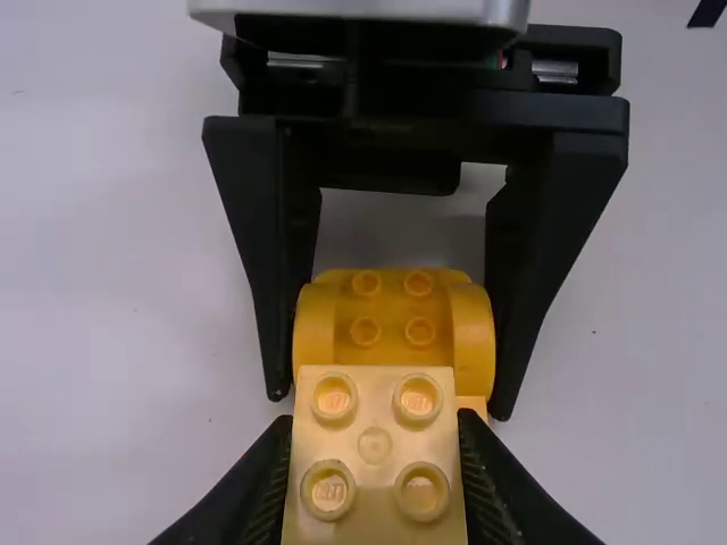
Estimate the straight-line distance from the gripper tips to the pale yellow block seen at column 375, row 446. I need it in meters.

0.011

